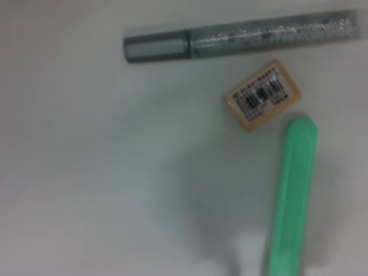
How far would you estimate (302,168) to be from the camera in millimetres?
175

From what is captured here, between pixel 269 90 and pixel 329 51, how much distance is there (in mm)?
38

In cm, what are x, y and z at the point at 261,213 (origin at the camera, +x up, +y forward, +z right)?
(-4.0, 18.5, 3.9)

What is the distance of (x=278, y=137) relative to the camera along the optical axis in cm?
18.0

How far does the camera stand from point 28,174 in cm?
19.0

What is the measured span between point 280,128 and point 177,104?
54mm

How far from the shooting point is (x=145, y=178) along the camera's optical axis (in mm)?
187

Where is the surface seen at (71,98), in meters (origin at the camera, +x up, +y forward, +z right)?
(0.021, 0.184, -0.061)

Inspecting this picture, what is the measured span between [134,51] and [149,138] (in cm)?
4.5

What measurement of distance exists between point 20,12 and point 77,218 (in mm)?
112

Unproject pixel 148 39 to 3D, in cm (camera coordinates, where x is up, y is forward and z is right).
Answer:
(4.8, 16.9, -1.9)

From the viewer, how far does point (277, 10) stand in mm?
173

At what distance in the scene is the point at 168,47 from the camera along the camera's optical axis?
16.7cm

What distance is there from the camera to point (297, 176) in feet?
0.58

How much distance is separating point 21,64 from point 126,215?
9.7cm

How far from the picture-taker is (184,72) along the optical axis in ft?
0.59

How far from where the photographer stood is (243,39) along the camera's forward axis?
0.541ft

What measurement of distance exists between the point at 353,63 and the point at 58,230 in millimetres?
177
